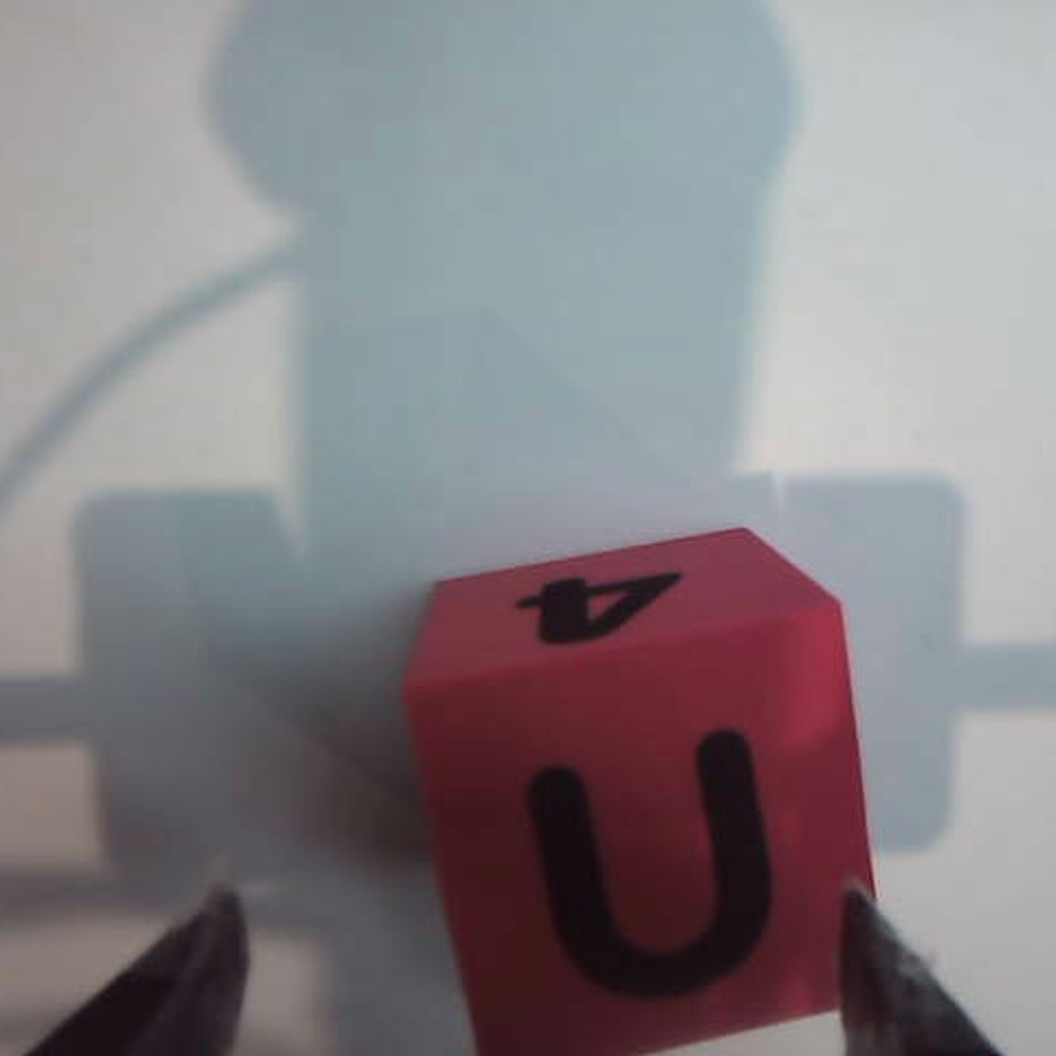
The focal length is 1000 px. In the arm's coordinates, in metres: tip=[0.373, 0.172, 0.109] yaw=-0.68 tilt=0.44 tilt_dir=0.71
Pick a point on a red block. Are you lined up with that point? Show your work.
Red block: at (632, 720)
Spot straight below the gripper: (543, 827)
Offset right in the picture ≈ 0.010 m
Offset up in the picture ≈ 0.013 m
Picture right, in the arm's axes = (cos(yaw), sin(yaw)) = (cos(-0.68), sin(-0.68)) = (0.778, -0.629)
Picture up, in the arm's axes = (-sin(yaw), cos(yaw)) = (0.629, 0.778)
Move = offset right × picture right + offset up × picture up = 0.010 × (0.778, -0.629) + 0.013 × (0.629, 0.778) = (0.016, 0.004) m
New position = tip + move = (0.373, 0.172) + (0.016, 0.004) = (0.389, 0.176) m
Length of the move = √(0.016² + 0.004²) = 0.016 m
Lined up (within 0.02 m)? 0.016 < 0.02, so yes
